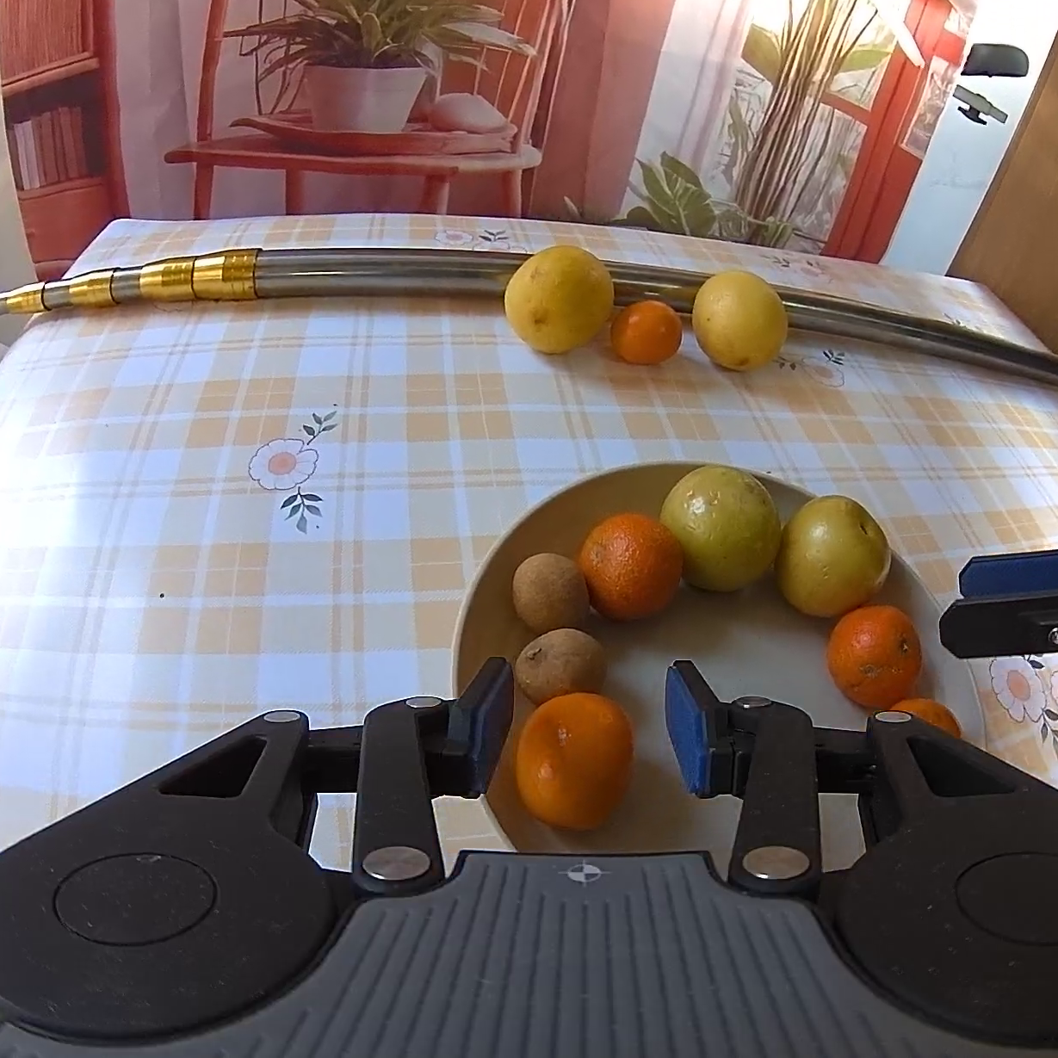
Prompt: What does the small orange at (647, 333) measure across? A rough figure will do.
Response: Around 4 centimeters across.

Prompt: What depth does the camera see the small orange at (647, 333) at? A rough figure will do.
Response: It's roughly 33 centimeters from the lens.

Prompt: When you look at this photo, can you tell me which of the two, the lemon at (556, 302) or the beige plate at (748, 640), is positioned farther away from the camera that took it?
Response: the lemon

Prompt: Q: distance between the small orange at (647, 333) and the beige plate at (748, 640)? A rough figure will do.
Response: I'd say 17 centimeters.

